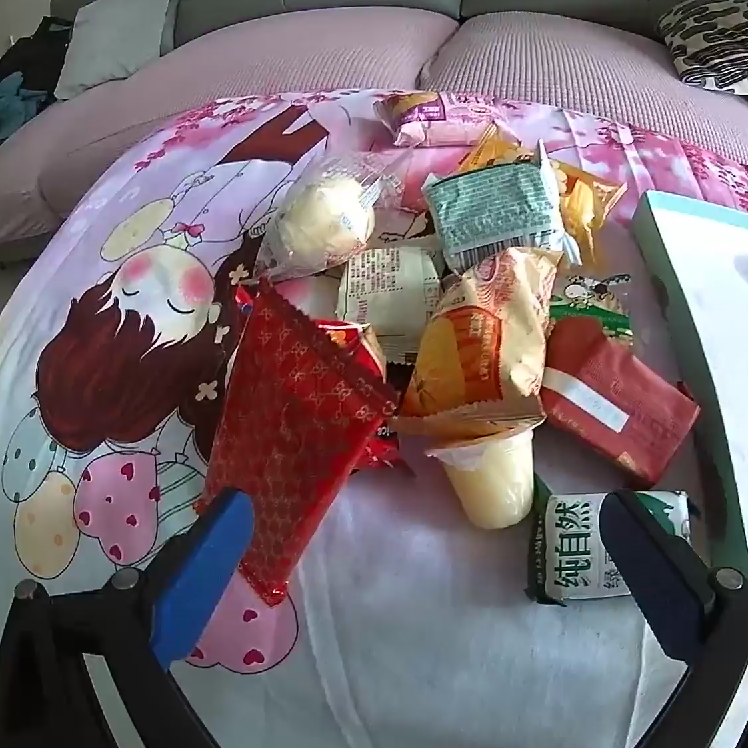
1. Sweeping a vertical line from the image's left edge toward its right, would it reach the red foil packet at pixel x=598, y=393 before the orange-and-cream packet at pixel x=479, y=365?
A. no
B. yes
A.
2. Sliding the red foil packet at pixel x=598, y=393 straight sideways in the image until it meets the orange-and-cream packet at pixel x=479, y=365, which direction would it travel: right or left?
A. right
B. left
B.
